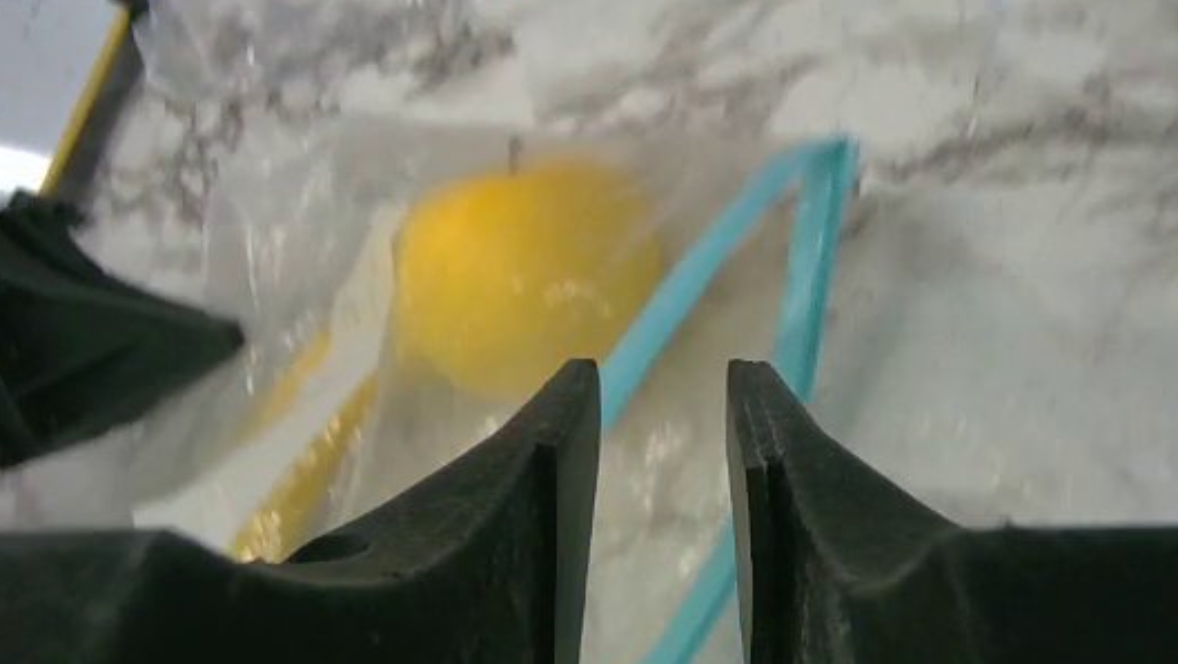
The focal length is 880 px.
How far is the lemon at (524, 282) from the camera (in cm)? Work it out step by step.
Actual span ~ 8.3 cm
Endpoints: (395, 313), (662, 250)
Span in the image = sqrt((662 - 395)**2 + (313 - 250)**2) = 274 px
Distance = focal length * actual span / span in the image = 880 * 8.3 / 274 = 26.7 cm
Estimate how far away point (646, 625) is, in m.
0.263
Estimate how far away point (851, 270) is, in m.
0.264
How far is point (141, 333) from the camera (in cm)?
33.0
